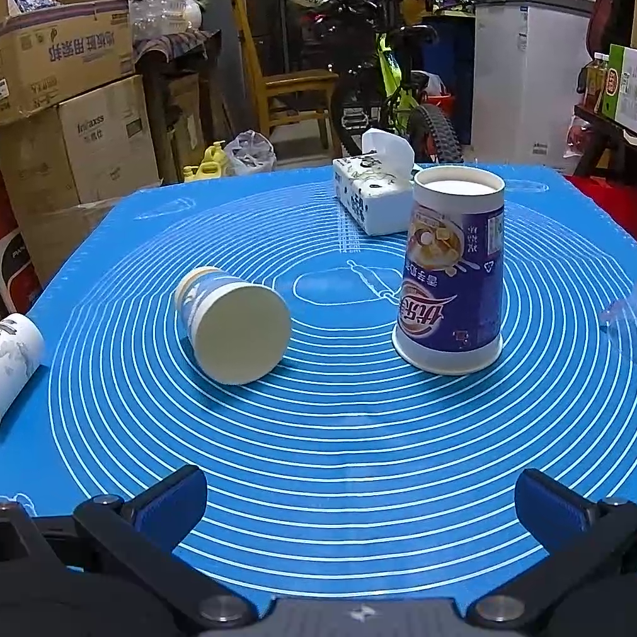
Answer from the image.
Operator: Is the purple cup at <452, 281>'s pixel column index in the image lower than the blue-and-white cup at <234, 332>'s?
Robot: no
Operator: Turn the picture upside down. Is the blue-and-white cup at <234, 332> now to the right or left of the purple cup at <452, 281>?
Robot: right
